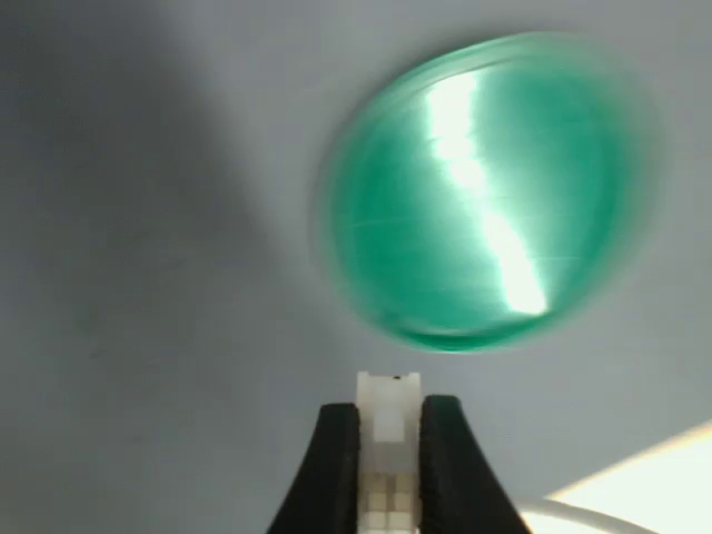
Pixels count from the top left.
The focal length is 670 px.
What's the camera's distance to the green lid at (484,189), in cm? 20.1 centimeters
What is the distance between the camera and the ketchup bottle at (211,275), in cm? This photo doesn't show any ketchup bottle.
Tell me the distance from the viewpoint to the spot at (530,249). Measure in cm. 21.1 centimeters
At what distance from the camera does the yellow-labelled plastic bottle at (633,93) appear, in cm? I don't see the yellow-labelled plastic bottle anywhere in the frame.
